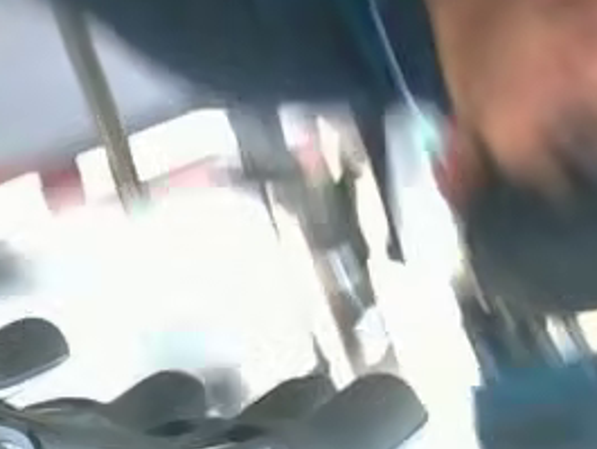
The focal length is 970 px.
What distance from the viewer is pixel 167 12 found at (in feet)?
2.183

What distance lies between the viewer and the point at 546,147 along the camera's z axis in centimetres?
62.3

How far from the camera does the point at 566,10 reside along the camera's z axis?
2.067 ft

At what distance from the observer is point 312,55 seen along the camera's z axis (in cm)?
70.4

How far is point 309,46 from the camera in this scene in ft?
2.308

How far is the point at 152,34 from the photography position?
0.673 m
